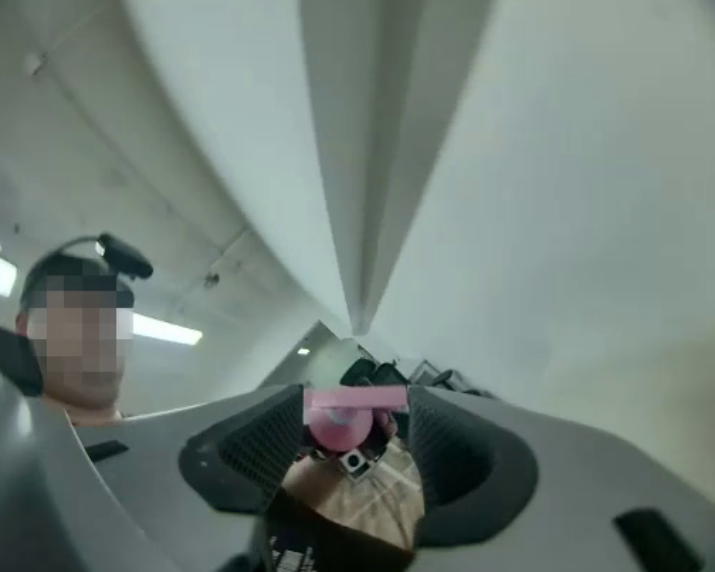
(1) Guess how far the spot at pixel x=182, y=320 is from the lens. (Unit: m) Answer in a sentence.
Solution: Relative to the camera, the spot at pixel x=182, y=320 sits at a depth of 2.41 m.
(2) What's the straight distance from the spot at pixel x=501, y=396 over to the spot at pixel x=436, y=295, in m? Answer in a sentence.
Solution: distance from the spot at pixel x=501, y=396 to the spot at pixel x=436, y=295 is roughly 0.95 m
(3) which one closer to camera, the spot at pixel x=436, y=295 or the spot at pixel x=170, y=334? Answer in a sentence.
Solution: Looking at the spot at pixel x=436, y=295 and the spot at pixel x=170, y=334, the camera sits closer to the spot at pixel x=436, y=295.
(4) Work out which of the spot at pixel x=474, y=142 and the spot at pixel x=207, y=216 is closer to the camera. Answer in a sentence.
Solution: Of the spot at pixel x=474, y=142 and the spot at pixel x=207, y=216, nearest the camera position is the spot at pixel x=474, y=142.
(5) How far off is the spot at pixel x=170, y=334 from the spot at pixel x=236, y=220, in m? Answer in a sentence.
Solution: The estimated distance from the spot at pixel x=170, y=334 to the spot at pixel x=236, y=220 is 1.49 m.
